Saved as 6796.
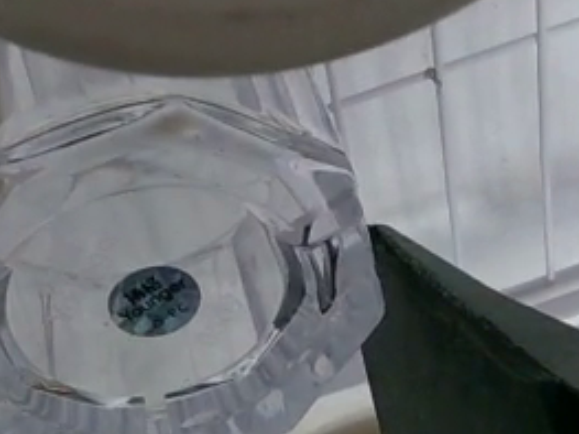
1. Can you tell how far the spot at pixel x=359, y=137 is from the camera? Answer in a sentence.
From where the picture was taken, the spot at pixel x=359, y=137 is about 0.276 m away.
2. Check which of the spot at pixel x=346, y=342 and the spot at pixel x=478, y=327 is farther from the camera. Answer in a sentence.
Seen from the camera, of the spot at pixel x=346, y=342 and the spot at pixel x=478, y=327 the further one is the spot at pixel x=346, y=342.
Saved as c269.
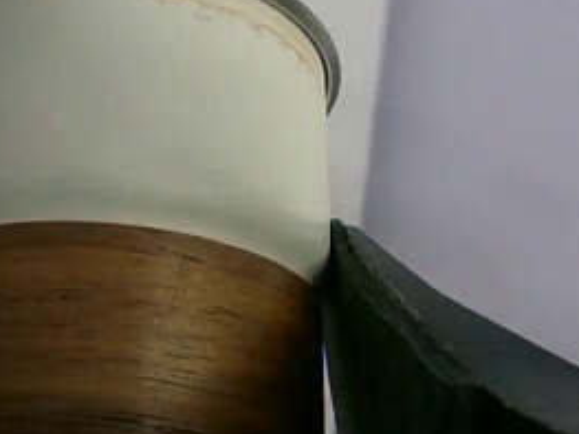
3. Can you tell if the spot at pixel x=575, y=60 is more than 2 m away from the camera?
No
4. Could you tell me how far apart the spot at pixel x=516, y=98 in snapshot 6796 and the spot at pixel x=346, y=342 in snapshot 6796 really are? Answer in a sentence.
The real-world distance between the spot at pixel x=516, y=98 in snapshot 6796 and the spot at pixel x=346, y=342 in snapshot 6796 is approximately 0.177 m.
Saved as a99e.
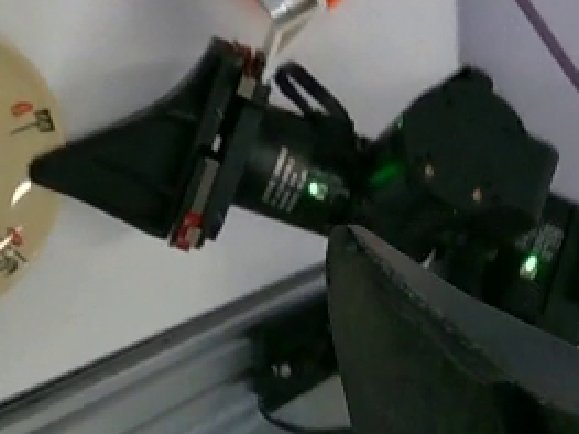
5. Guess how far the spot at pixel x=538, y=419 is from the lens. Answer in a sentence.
The camera sees the spot at pixel x=538, y=419 at a depth of 0.076 m.
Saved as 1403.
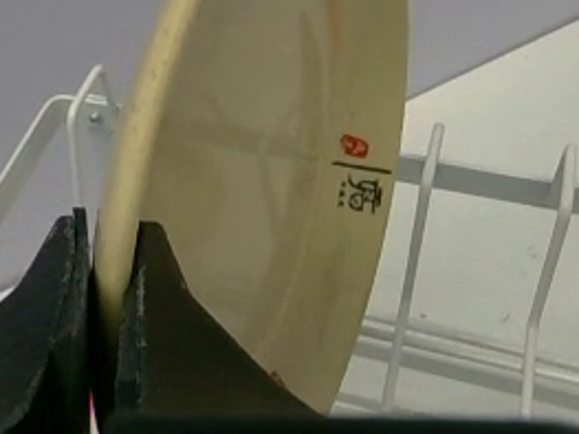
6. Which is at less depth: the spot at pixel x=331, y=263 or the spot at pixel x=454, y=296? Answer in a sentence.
Between the spot at pixel x=454, y=296 and the spot at pixel x=331, y=263, the nearer to the camera turns out to be the spot at pixel x=331, y=263.
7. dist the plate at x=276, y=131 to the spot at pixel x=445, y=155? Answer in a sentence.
The distance of the plate at x=276, y=131 from the spot at pixel x=445, y=155 is about 0.410 m.
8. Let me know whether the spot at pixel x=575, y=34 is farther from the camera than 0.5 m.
Yes
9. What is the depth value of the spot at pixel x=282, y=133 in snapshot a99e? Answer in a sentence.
The distance between the lens and the spot at pixel x=282, y=133 in snapshot a99e is 0.426 m.
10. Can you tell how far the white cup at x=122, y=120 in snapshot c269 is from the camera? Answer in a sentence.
The z-distance from the camera to the white cup at x=122, y=120 in snapshot c269 is 0.112 m.
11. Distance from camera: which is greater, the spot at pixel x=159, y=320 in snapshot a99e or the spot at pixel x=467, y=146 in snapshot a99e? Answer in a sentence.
Of the spot at pixel x=159, y=320 in snapshot a99e and the spot at pixel x=467, y=146 in snapshot a99e, the camera is farther from the spot at pixel x=159, y=320 in snapshot a99e.
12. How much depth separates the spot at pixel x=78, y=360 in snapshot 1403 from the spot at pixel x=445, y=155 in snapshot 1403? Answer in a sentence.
The extra depth of the spot at pixel x=445, y=155 in snapshot 1403 over the spot at pixel x=78, y=360 in snapshot 1403 is 0.520 m.
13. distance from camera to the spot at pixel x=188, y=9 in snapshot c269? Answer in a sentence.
The camera sees the spot at pixel x=188, y=9 in snapshot c269 at a depth of 0.122 m.
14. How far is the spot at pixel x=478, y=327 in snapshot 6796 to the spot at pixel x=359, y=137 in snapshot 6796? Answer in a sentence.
The 3D distance between the spot at pixel x=478, y=327 in snapshot 6796 and the spot at pixel x=359, y=137 in snapshot 6796 comes to 0.178 m.
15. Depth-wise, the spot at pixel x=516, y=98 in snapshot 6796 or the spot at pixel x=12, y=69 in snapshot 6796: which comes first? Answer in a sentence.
Out of the spot at pixel x=516, y=98 in snapshot 6796 and the spot at pixel x=12, y=69 in snapshot 6796, closest to the camera is the spot at pixel x=12, y=69 in snapshot 6796.
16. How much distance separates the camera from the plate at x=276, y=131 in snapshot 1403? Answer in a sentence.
Looking through the camera, the plate at x=276, y=131 in snapshot 1403 is about 0.215 m away.
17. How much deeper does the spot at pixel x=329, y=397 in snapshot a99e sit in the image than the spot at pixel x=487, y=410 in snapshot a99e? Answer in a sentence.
The depth gap between the spot at pixel x=487, y=410 in snapshot a99e and the farther spot at pixel x=329, y=397 in snapshot a99e is 0.636 m.
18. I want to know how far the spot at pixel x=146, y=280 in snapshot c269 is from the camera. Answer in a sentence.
The spot at pixel x=146, y=280 in snapshot c269 appears at a camera distance of 0.103 m.
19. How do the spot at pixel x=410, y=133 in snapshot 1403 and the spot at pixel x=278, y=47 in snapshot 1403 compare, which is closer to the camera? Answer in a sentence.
Comparing the spot at pixel x=410, y=133 in snapshot 1403 and the spot at pixel x=278, y=47 in snapshot 1403, the smaller distance from the camera belongs to the spot at pixel x=278, y=47 in snapshot 1403.
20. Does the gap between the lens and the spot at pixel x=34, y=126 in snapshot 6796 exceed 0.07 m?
Yes
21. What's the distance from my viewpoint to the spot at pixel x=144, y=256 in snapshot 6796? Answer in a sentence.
From the lens, the spot at pixel x=144, y=256 in snapshot 6796 is about 0.113 m away.
